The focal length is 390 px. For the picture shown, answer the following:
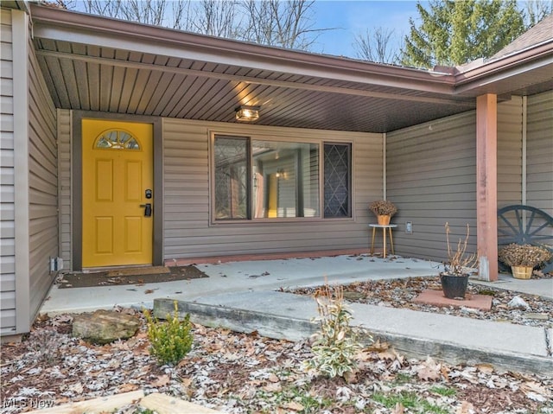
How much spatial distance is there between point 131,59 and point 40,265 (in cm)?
198

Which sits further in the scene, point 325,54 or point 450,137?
point 450,137

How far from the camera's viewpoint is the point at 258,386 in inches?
83.1

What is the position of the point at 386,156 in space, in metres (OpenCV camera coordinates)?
(2.00, -0.93, 7.02)

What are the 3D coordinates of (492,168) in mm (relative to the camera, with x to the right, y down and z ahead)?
(2520, -443, 4496)

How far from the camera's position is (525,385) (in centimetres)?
202

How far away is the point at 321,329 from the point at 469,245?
4013 millimetres

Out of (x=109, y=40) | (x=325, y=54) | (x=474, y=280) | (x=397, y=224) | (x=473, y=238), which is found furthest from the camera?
(x=397, y=224)

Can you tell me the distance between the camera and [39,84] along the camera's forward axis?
11.3ft

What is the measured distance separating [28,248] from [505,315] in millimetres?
3765

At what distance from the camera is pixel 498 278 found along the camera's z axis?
15.2 ft

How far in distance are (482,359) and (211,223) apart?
4349 mm

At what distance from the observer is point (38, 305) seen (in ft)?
10.4

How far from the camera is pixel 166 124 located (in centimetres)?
568

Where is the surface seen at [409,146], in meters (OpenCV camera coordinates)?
(2.23, -1.01, 6.45)

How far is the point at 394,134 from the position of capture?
6.80m

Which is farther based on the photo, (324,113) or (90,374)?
(324,113)

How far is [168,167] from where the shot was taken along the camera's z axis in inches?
224

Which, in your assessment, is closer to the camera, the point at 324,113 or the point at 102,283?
the point at 102,283

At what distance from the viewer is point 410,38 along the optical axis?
49.2ft

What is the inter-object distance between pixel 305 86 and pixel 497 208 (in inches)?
115

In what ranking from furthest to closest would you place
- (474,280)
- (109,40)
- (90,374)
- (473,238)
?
(473,238) → (474,280) → (109,40) → (90,374)

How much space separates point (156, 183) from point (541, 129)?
519 centimetres
